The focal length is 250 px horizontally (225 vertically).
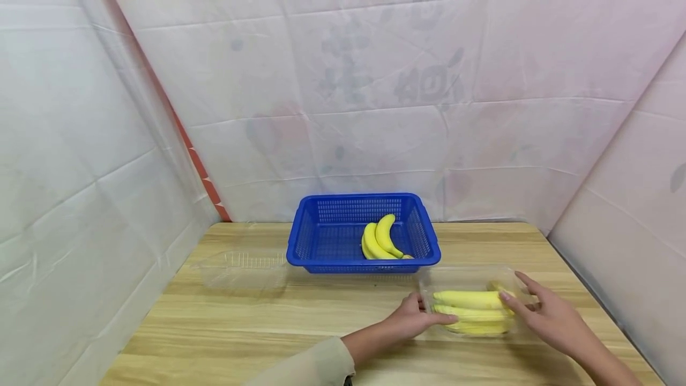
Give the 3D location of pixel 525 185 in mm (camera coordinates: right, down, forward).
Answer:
(495, -24, 653)

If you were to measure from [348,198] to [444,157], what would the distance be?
29.4 cm

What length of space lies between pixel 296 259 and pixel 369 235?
0.206m

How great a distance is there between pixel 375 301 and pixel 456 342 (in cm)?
17.8

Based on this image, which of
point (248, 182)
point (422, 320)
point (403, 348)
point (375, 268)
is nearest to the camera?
point (422, 320)

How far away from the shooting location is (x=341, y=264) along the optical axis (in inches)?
22.29

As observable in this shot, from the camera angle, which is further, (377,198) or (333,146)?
(377,198)

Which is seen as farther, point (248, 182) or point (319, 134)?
point (248, 182)

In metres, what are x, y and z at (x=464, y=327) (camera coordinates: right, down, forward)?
(0.234, 0.274, 0.458)

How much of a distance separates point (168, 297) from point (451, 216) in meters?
0.802

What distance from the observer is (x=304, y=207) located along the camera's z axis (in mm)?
723

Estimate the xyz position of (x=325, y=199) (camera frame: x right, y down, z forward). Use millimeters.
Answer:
(-37, 20, 752)

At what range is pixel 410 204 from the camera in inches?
28.22

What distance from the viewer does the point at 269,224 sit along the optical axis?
0.801 metres

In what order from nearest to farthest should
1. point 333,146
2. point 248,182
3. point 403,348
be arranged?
1. point 403,348
2. point 333,146
3. point 248,182

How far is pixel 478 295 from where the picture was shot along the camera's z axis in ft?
1.611

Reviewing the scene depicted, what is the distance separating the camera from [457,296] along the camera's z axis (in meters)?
0.488

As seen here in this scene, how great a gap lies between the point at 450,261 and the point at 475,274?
61 mm

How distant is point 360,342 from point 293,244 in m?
0.279

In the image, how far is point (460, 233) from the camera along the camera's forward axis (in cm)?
70.3

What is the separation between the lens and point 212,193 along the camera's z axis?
0.754 metres

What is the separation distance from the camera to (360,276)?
0.614 metres
